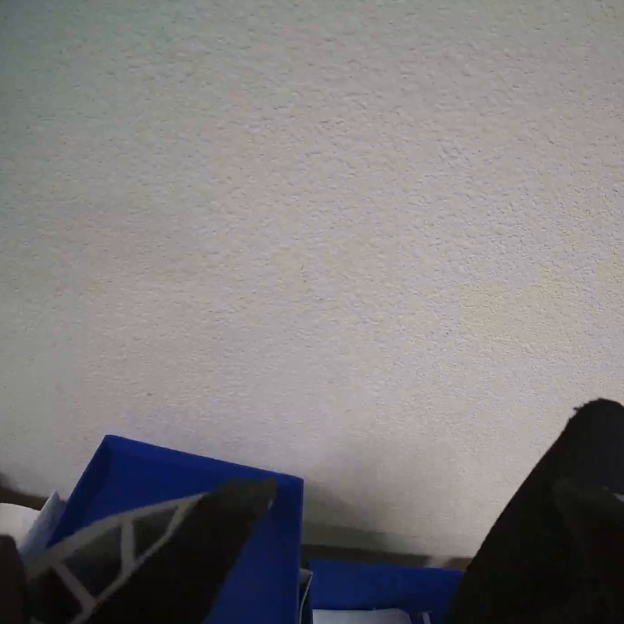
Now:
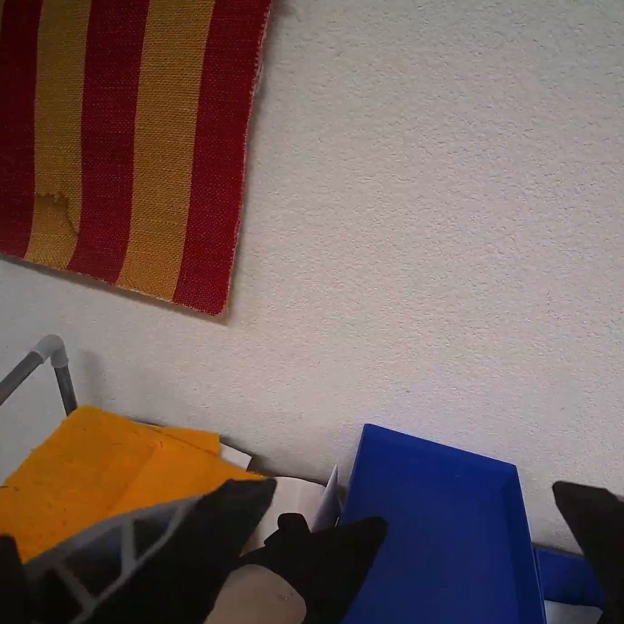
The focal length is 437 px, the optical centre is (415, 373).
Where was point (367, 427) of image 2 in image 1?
[109, 439]
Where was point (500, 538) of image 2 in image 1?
[271, 571]
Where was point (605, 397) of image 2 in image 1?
[396, 394]
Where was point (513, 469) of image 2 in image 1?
[298, 482]
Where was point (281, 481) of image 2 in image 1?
[0, 509]
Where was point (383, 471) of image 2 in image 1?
[129, 490]
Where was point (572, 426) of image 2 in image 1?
[363, 429]
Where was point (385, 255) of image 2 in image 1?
[81, 215]
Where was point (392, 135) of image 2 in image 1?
[74, 59]
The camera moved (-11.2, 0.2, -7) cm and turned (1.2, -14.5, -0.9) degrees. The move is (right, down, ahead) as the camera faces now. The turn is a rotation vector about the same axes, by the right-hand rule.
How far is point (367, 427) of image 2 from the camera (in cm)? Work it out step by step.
Match in image 1: (109, 439)
Lens distortion: too large to triangulate
Depth by eye ~ 45.6 cm
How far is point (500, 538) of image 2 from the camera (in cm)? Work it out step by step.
Match in image 1: (271, 571)
Lens distortion: too large to triangulate
Depth by eye ~ 41.7 cm
